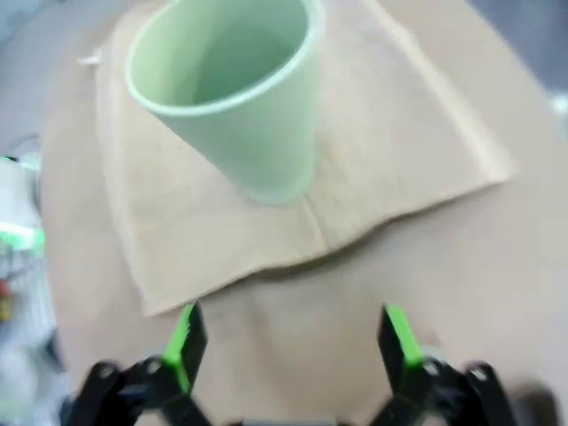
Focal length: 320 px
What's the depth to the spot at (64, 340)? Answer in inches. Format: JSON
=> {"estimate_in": 10.8}
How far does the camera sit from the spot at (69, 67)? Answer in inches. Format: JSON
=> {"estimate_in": 14.9}
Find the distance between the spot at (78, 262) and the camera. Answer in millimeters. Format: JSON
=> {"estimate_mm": 290}
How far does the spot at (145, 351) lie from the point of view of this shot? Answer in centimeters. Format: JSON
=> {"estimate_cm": 25.7}
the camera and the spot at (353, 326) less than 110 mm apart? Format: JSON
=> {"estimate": false}
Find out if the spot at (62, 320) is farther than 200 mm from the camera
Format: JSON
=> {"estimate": true}
